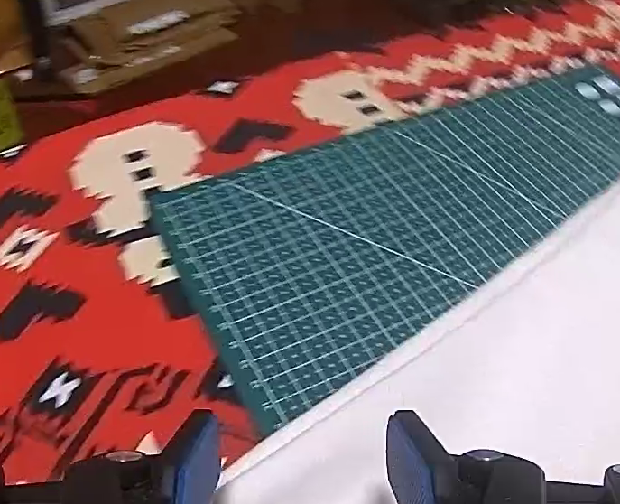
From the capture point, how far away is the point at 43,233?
11.52 inches

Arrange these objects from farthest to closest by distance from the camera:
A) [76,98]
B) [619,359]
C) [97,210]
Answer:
[76,98]
[97,210]
[619,359]

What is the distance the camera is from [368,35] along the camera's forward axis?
147.0 cm

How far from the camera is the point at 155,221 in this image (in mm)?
291

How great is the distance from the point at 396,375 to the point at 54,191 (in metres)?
0.197

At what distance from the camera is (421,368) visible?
0.214 metres

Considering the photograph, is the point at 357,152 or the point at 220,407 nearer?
the point at 220,407

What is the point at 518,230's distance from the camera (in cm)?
28.0

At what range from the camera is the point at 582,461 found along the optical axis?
185 mm

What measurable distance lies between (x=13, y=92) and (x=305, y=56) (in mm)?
649

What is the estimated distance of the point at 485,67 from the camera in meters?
0.388

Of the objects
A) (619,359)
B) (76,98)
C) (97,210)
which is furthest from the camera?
(76,98)

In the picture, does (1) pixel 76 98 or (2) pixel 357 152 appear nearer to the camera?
(2) pixel 357 152

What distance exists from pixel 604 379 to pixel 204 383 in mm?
138

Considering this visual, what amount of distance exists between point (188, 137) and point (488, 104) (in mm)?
163

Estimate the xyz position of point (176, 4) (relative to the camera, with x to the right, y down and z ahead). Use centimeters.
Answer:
(-32.8, -61.3, 155.3)

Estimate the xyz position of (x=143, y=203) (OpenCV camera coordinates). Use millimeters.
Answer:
(-77, -23, 305)

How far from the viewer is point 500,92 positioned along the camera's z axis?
0.361 meters

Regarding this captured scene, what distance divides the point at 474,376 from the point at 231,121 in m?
0.202

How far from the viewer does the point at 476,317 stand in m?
0.228

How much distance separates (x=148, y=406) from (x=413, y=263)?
11.9 cm

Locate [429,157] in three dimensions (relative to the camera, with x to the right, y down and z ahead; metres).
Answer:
(0.058, -0.046, 0.319)

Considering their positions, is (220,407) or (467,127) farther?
(467,127)
